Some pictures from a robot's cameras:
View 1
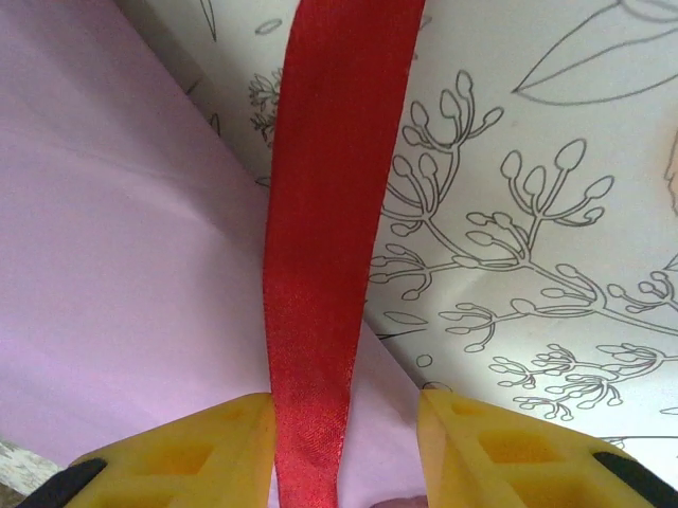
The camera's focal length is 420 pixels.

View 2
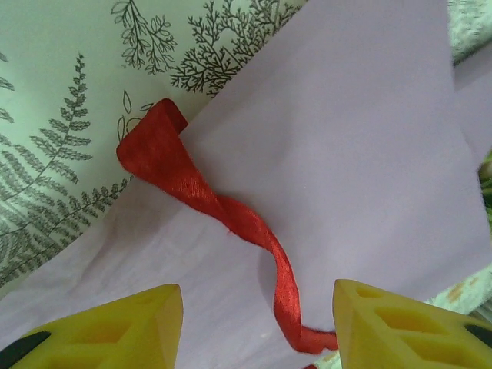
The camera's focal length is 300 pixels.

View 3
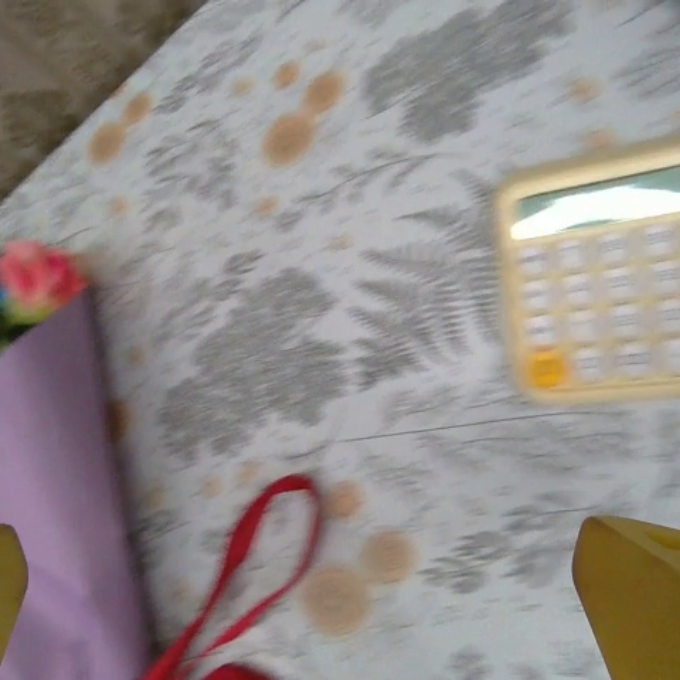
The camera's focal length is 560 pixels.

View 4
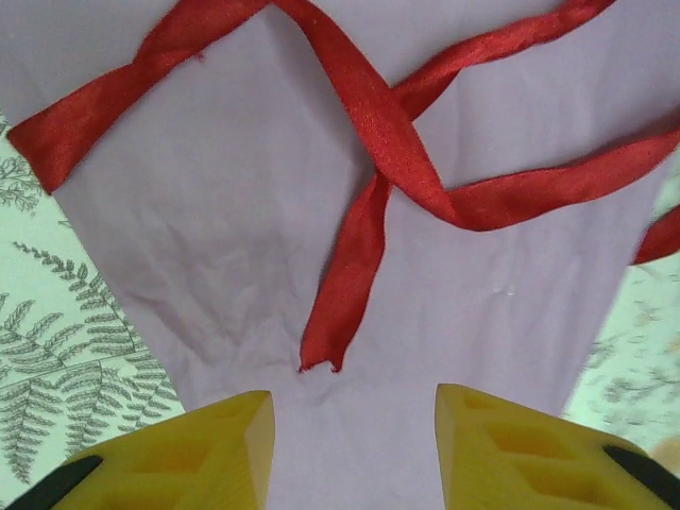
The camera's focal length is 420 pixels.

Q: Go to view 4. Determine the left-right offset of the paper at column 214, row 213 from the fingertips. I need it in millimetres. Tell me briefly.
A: Roughly 47 mm to the left.
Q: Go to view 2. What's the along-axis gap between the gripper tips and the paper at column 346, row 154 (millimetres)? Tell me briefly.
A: Around 68 mm to go.
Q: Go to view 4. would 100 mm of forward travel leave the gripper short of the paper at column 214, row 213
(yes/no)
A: No
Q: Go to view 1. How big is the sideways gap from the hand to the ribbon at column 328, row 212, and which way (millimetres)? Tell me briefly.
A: Something like 4 mm to the left.
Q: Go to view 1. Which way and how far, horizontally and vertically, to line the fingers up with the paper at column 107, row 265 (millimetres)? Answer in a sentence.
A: The offset is 61 mm to the left and 24 mm up.
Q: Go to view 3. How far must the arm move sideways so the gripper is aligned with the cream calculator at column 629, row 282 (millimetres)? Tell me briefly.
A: Maybe 161 mm to the right.
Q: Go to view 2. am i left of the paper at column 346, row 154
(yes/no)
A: Yes
